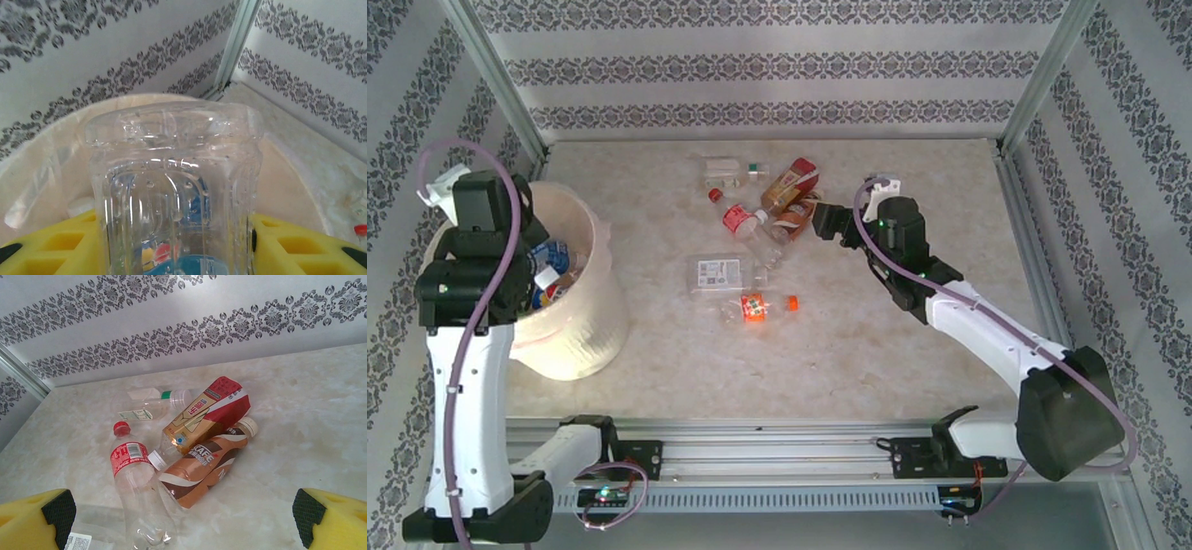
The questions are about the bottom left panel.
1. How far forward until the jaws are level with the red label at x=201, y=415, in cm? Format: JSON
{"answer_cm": 23.5}
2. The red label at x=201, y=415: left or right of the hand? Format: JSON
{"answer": "right"}
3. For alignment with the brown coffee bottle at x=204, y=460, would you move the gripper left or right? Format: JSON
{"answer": "right"}
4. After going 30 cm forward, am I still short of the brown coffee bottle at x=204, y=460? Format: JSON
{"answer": false}
